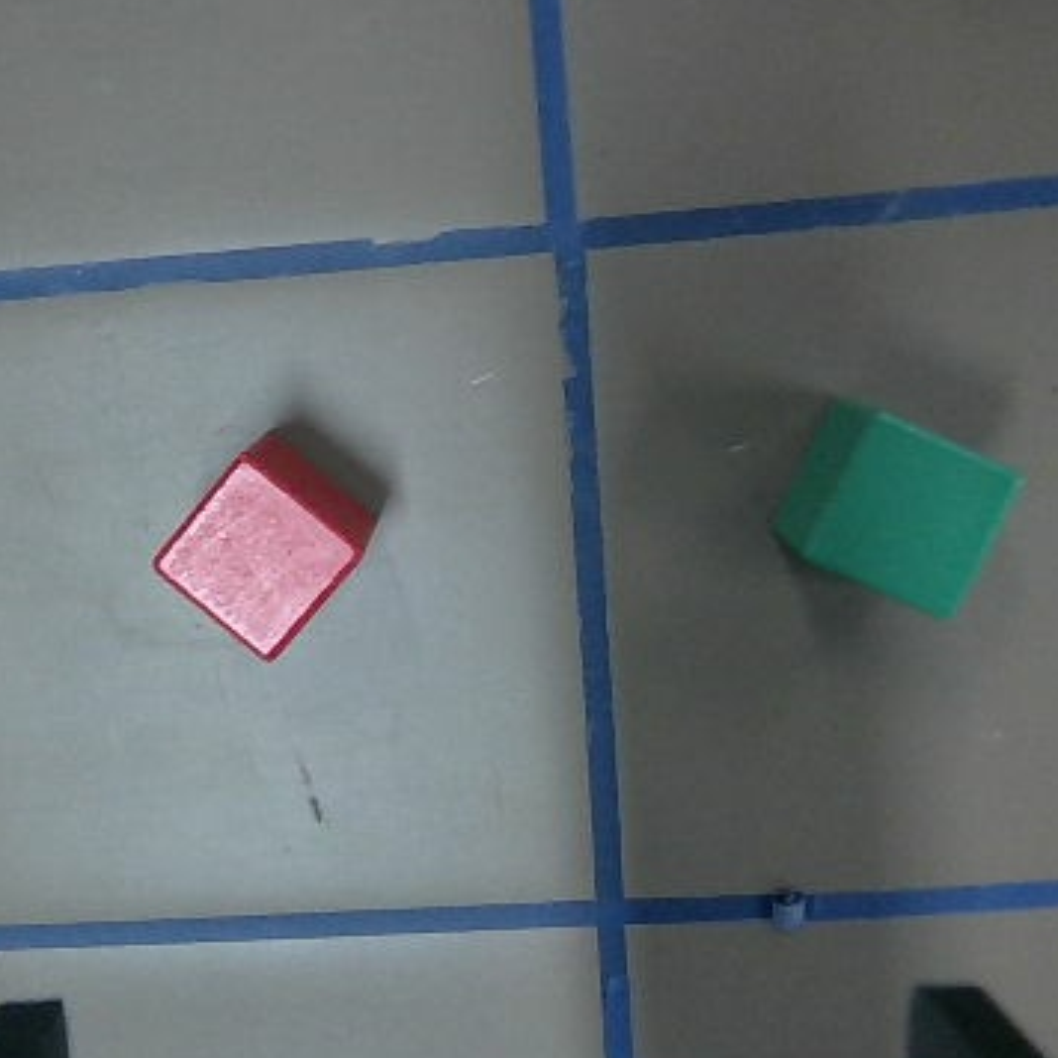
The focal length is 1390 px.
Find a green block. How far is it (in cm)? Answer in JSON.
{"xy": [893, 506], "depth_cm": 40.9}
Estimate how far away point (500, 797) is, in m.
0.497
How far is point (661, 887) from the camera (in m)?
0.499
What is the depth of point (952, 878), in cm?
49.1
